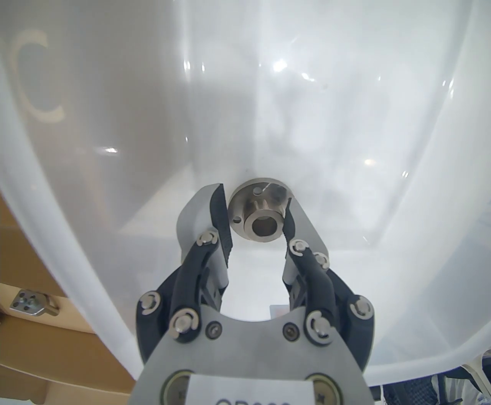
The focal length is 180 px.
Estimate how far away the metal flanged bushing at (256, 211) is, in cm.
13.5
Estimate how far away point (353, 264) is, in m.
0.180
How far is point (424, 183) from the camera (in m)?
0.139
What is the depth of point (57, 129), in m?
0.111
